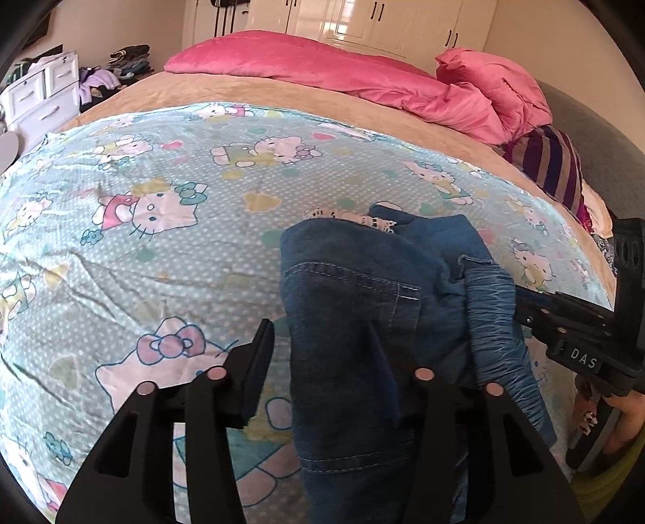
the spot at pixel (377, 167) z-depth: 295mm
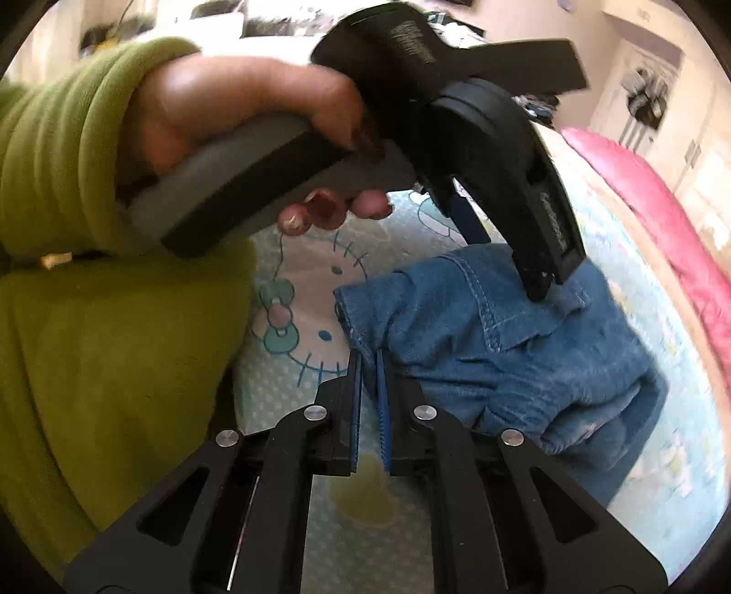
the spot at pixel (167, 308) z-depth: 110mm
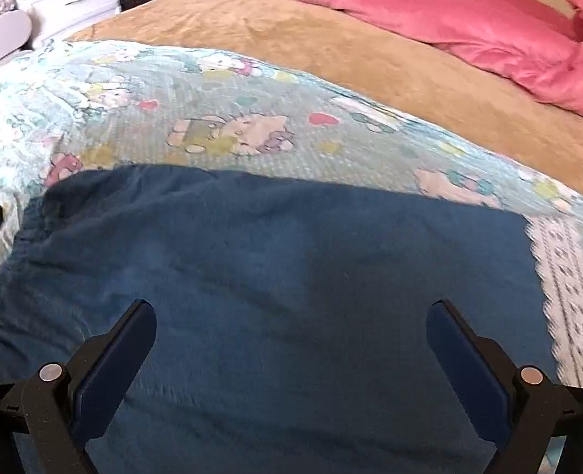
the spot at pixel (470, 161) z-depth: 316mm
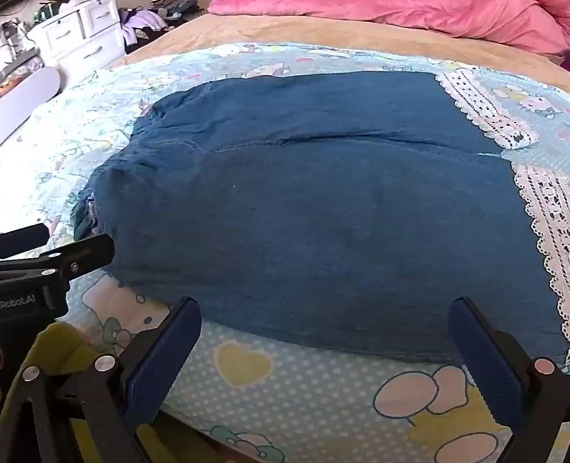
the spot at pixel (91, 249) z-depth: 145mm
